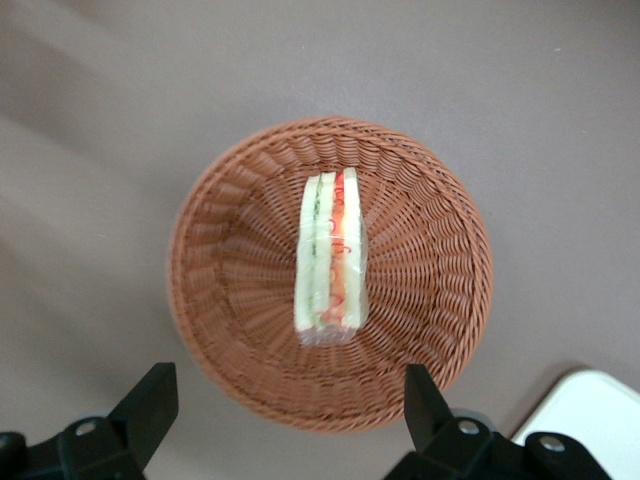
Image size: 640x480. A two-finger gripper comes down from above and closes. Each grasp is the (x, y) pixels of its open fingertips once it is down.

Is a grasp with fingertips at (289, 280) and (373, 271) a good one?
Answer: Yes

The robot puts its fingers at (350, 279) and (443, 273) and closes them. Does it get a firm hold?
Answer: No

